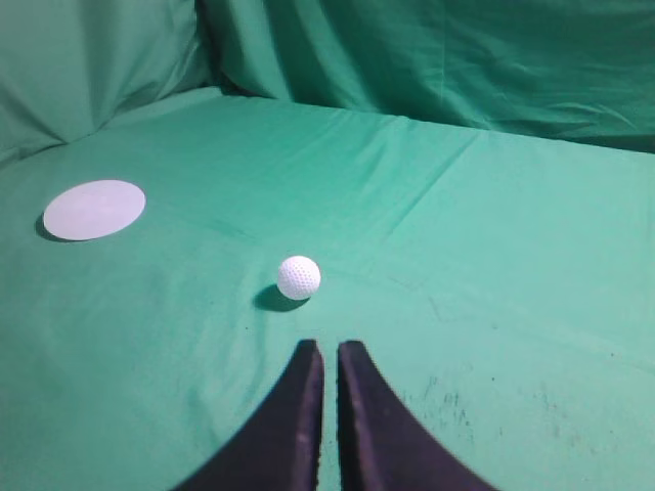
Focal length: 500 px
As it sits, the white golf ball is 41 millimetres tall.
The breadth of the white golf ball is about 37 millimetres.
